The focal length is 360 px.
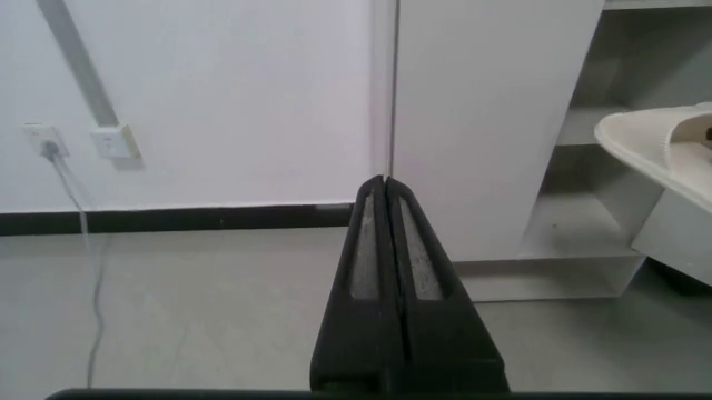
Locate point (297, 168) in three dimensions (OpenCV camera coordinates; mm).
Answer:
(-117, -83, 773)

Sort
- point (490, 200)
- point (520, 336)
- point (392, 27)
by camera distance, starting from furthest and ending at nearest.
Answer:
1. point (520, 336)
2. point (490, 200)
3. point (392, 27)

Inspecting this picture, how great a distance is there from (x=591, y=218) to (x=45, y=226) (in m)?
1.185

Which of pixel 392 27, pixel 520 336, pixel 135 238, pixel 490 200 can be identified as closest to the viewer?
pixel 392 27

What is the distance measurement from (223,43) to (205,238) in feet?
1.399

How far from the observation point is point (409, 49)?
40.8 cm

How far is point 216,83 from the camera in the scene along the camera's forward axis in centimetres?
66.8

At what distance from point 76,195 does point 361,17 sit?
2.357 ft

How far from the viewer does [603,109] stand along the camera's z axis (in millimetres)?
634

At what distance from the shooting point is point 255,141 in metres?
0.735

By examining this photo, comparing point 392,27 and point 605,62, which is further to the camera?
point 605,62

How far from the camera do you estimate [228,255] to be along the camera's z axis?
0.794 metres

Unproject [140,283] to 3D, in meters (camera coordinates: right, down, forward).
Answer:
(-0.440, 0.161, 0.747)

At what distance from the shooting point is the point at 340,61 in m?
0.651

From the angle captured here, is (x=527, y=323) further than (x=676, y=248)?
Yes

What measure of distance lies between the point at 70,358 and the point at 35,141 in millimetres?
433

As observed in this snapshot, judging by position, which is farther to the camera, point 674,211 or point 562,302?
point 562,302

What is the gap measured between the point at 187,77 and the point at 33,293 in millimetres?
554

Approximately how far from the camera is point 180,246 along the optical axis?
814 mm

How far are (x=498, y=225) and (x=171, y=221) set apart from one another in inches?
27.41

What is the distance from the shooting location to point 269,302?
27.98 inches

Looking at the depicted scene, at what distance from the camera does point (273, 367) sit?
62.1cm

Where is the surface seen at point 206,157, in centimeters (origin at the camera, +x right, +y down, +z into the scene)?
(-30.4, -10.4, 75.0)
